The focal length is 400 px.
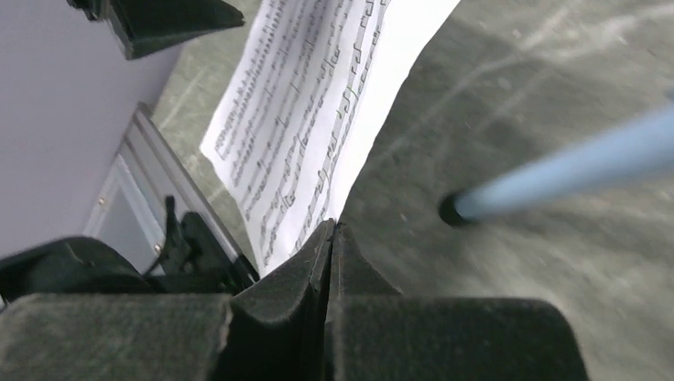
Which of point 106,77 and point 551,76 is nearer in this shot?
point 551,76

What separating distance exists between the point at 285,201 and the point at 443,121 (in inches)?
4.28

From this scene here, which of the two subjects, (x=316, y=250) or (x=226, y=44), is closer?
(x=316, y=250)

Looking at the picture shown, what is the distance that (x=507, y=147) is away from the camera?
0.215 metres

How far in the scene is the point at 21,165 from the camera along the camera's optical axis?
462mm

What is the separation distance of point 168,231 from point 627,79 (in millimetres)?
380

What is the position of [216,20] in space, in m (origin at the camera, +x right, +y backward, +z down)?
(-0.082, -0.269, -0.116)

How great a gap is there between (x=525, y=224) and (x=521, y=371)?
7.66 inches

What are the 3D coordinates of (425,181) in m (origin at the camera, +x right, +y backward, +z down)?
(0.055, -0.245, -0.005)

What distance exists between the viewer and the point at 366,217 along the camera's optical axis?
0.269 metres

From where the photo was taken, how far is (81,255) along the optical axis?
255 mm

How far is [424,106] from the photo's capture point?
0.251 metres

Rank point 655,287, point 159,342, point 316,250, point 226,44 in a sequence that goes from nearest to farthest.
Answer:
point 159,342 → point 316,250 → point 655,287 → point 226,44

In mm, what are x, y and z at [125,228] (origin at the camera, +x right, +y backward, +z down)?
(-253, -481, 45)

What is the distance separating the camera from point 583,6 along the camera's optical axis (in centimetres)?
19.9

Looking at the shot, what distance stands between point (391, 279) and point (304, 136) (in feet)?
0.341

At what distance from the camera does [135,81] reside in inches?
19.12

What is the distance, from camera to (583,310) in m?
0.184

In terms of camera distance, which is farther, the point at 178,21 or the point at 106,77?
the point at 106,77

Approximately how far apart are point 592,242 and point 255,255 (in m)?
0.230

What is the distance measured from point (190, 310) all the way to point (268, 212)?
23.2 cm

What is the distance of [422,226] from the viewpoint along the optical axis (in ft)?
0.793

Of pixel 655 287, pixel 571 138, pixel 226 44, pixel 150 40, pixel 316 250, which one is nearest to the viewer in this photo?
pixel 316 250
